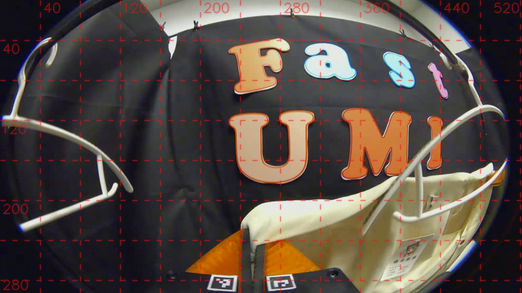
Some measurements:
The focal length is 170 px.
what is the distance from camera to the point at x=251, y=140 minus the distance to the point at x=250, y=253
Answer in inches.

24

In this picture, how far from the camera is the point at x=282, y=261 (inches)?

3

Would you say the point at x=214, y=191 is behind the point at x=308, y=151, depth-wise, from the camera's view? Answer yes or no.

Yes

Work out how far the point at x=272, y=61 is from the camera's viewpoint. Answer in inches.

28

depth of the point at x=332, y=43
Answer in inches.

26

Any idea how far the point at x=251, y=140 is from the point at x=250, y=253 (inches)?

25

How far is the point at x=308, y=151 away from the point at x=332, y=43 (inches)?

26

